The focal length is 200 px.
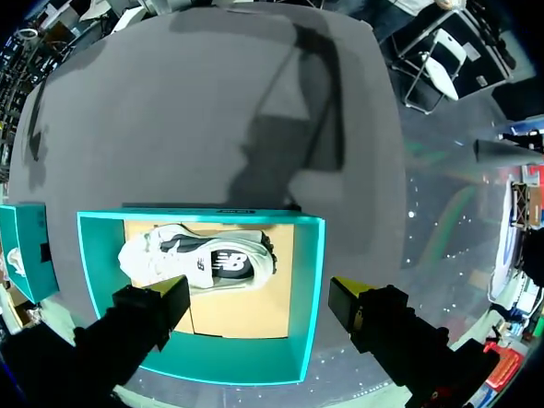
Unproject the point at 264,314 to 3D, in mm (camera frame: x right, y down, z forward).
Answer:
(-15, 228, 358)

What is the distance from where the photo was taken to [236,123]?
1.151 feet

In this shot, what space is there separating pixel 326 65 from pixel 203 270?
494 millimetres

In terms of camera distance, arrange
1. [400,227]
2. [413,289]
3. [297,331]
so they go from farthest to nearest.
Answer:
1. [413,289]
2. [400,227]
3. [297,331]

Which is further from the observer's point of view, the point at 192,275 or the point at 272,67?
the point at 272,67

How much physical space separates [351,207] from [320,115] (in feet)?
0.658

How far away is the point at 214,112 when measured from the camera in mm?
346

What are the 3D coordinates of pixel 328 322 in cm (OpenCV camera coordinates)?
(13.3, 27.4, 37.8)

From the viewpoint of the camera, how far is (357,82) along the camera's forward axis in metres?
0.374

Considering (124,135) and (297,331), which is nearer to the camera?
(297,331)

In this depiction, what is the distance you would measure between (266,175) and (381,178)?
256mm

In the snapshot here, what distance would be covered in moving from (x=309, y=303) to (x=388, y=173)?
33.1 centimetres

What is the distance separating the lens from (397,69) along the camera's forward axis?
3.887ft

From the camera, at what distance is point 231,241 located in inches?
10.69

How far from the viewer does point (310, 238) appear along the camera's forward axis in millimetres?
267

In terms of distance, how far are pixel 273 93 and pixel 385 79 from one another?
32.9 centimetres

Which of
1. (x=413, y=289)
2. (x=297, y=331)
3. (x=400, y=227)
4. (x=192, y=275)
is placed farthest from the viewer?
(x=413, y=289)

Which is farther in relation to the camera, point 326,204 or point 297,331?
point 326,204

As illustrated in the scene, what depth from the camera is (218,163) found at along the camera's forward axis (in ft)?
1.147

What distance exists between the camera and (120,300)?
5.9 cm

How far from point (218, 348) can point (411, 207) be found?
1.475m

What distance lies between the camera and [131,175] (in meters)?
0.331

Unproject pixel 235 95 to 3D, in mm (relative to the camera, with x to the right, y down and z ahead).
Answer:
(-73, -222, 349)
